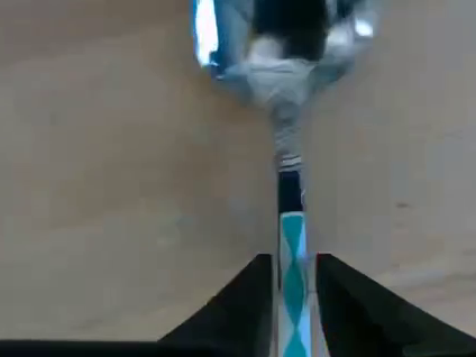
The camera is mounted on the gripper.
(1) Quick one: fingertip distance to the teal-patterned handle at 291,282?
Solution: 1.1 cm.
